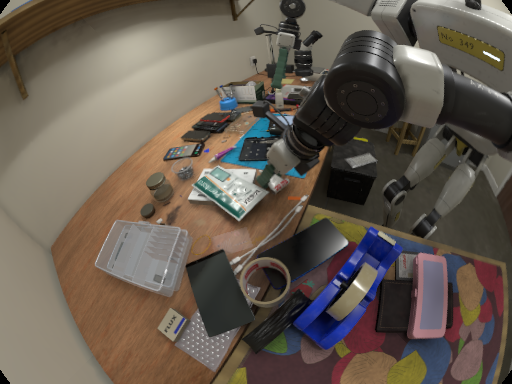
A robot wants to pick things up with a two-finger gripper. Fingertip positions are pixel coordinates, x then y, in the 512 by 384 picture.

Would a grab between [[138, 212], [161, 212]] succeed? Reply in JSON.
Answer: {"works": true}

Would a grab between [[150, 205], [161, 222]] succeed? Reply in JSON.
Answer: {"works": false, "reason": "blocked"}

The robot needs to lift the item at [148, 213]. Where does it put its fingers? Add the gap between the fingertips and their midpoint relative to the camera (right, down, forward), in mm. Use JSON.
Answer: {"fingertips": [[138, 215], [160, 209]], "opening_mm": 76, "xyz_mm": [-286, 55, 446]}

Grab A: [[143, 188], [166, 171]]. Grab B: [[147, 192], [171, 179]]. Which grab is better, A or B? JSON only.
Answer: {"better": "B", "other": "misses"}

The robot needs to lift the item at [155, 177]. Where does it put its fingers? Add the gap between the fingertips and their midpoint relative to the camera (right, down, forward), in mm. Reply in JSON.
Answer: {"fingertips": [[148, 195], [170, 179]], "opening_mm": 76, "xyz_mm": [-263, -13, 467]}

